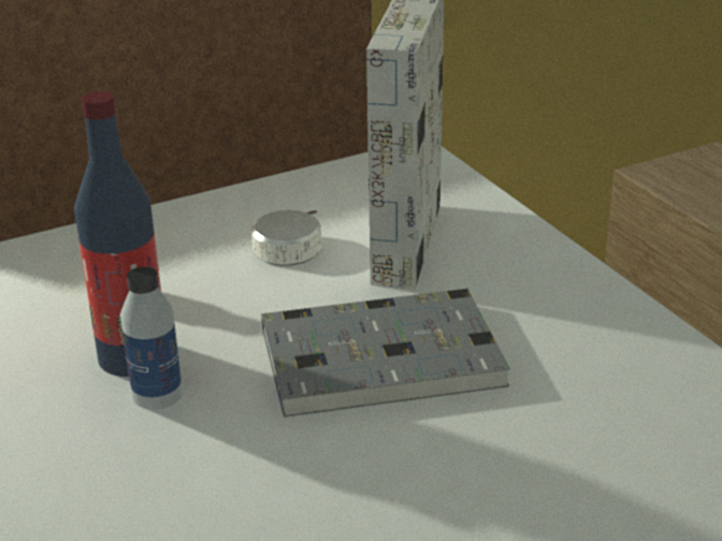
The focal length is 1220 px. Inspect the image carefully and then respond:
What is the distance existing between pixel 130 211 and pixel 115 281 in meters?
0.077

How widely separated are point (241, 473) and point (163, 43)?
0.796 m

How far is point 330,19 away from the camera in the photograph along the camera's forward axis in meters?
1.835

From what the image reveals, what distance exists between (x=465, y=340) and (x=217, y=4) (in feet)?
2.344

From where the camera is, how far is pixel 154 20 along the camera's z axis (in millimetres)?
1703

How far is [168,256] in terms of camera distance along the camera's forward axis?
1.492 meters

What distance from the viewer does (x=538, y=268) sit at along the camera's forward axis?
57.13 inches

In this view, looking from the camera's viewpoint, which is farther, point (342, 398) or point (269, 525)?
point (342, 398)

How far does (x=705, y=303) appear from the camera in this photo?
2601mm

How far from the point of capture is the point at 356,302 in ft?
4.439

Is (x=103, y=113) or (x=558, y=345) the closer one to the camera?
(x=103, y=113)

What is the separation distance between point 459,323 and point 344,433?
200 mm

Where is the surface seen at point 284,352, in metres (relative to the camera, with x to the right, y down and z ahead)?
(-0.080, 0.086, 1.271)

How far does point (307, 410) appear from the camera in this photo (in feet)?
3.994

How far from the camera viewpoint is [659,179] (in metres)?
2.717

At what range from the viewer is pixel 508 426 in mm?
1196

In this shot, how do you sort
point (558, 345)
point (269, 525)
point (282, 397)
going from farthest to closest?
point (558, 345)
point (282, 397)
point (269, 525)

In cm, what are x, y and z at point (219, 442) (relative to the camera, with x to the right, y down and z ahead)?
(-13.7, 16.8, 118.1)

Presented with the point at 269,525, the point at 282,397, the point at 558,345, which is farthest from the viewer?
the point at 558,345

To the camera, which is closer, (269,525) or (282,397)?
(269,525)

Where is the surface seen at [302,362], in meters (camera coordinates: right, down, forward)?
(-0.060, 0.095, 1.256)

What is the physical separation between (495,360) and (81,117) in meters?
0.772

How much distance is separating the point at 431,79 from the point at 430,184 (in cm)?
13.5
